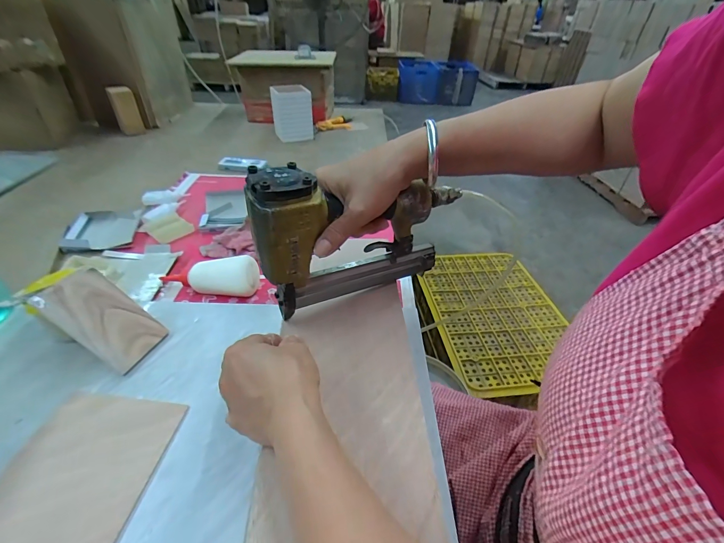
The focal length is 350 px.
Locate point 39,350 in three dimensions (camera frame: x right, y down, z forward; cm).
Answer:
(-42.4, 10.4, 45.5)

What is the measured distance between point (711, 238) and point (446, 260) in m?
1.136

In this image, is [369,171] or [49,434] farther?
[49,434]

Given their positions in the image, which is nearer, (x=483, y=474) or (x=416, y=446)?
(x=416, y=446)

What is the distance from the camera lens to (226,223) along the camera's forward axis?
0.750m

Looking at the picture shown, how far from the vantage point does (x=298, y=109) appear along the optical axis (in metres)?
1.131

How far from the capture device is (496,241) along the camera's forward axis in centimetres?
202.1

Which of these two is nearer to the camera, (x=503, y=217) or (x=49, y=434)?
(x=49, y=434)

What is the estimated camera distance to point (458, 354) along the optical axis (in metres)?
0.956

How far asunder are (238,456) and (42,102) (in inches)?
48.39

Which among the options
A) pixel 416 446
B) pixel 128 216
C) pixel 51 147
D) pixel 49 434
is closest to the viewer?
pixel 416 446

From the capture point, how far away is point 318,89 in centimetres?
117.4

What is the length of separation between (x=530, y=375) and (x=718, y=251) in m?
0.845

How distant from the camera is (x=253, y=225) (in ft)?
0.994

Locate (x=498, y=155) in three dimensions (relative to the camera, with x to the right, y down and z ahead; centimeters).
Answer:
(13.3, -11.3, 33.8)

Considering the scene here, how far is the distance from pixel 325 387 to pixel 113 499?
0.717 ft

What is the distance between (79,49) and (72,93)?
0.141m

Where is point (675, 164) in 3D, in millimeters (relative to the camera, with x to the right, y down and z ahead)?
(209, -71, 231)

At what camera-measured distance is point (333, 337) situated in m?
0.381

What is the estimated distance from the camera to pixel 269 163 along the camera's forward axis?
3.326 feet

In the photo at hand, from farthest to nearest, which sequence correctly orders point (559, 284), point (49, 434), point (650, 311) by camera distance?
point (559, 284) → point (49, 434) → point (650, 311)

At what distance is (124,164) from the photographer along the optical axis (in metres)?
0.953

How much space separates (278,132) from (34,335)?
0.898 meters
